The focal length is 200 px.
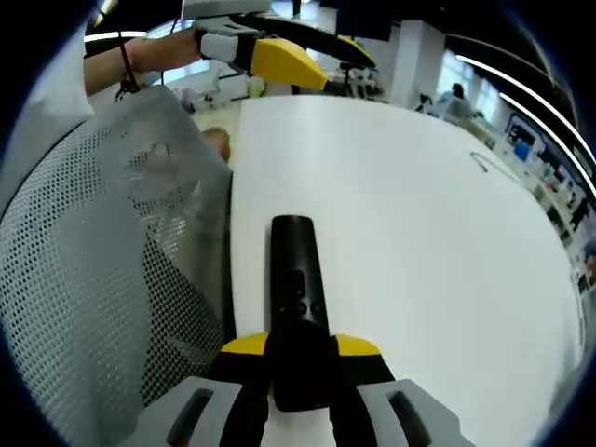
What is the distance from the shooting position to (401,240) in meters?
0.178

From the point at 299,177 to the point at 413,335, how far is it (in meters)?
0.206

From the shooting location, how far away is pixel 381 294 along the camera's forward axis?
0.471ft

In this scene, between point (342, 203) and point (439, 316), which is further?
point (342, 203)

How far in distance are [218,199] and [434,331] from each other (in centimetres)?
24.9

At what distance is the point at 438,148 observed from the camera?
36.2 centimetres

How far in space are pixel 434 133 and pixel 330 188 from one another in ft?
1.727

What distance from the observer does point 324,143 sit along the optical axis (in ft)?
0.975

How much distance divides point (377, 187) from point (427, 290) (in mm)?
139

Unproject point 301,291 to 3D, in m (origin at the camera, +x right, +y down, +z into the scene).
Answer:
(0.001, 0.033, 0.120)

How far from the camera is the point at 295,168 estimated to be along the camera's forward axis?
245 mm

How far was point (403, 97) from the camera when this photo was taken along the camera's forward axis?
2.431 meters

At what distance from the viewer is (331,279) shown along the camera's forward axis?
15.2cm

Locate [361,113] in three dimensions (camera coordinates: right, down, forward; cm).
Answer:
(17.7, -35.5, 45.4)

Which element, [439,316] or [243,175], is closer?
[439,316]

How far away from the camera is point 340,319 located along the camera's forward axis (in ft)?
0.432

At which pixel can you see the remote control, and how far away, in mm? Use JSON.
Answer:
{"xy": [298, 298], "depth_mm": 118}
